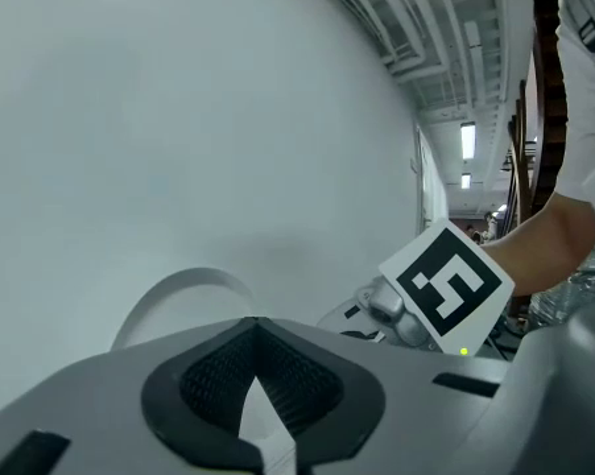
Q1. What distance separates the spot at pixel <267, 205> from the camera? Use m.
A1. 0.503 meters.

Q2. The spot at pixel <215, 306> and the spot at pixel <330, 302>: how much farther off is the second one? Use m.
A2. 0.406 meters.

Q3. Is the spot at pixel <213, 65> more distant from the camera than 0.25 meters? Answer yes or no.
A3. Yes.

Q4. Do you think the spot at pixel <99, 304> or the spot at pixel <371, 273> is closer to the camera?
A4. The spot at pixel <99, 304>.

Q5. How far off is the spot at pixel <282, 190> from whoever took this picture? Use m.
A5. 0.541 meters.

Q6. Distance, the spot at pixel <282, 190> to the spot at pixel <371, 273>? Use m.
A6. 0.741 meters.

Q7. how far apart the spot at pixel <99, 304> and the spot at pixel <330, 302>
Use m.
A7. 0.718 meters.

